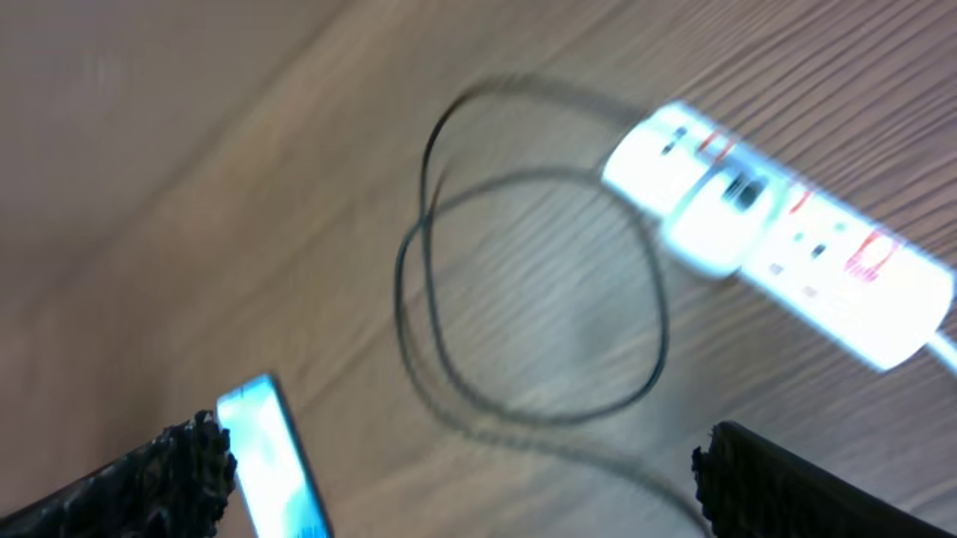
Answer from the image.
Question: Work out how far left or right the phone is from the claw.
Answer: Left by 17.8 centimeters.

Question: distance gripper fingertips→the white elongated power strip?
Answer: 24.4 centimeters.

Question: how far do the fingers have to go forward to get to the phone
Answer: 23.9 centimeters.

